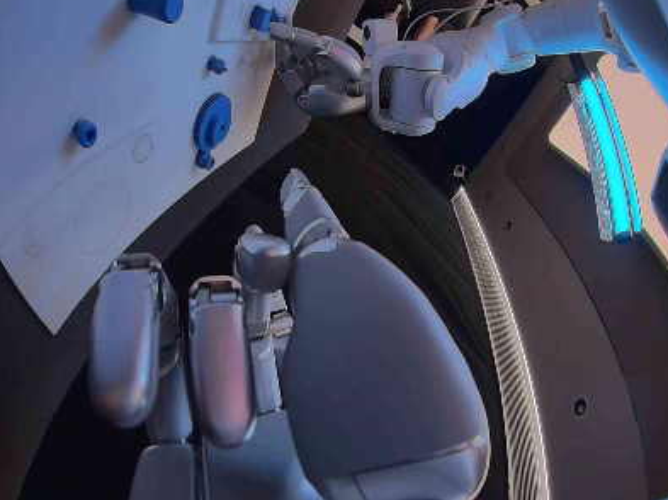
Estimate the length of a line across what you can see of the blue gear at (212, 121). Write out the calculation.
Physical size ≈ 7.7 cm
Opposite edges: (198, 165), (222, 94)
Size in pixels = √((222 - 198)² + (165 - 94)²) = 75 px
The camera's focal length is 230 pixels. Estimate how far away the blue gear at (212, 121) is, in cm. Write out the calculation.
Distance = focal length · physical size / size in pixels = 230 · 7.7 / 75 = 23.6 cm
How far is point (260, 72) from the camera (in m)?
0.287
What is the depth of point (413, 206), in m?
2.003
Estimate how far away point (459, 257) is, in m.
2.130
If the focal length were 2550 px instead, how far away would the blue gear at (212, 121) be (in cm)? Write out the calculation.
Distance = focal length · physical size / size in pixels = 2550 · 7.7 / 75 = 261.8 cm
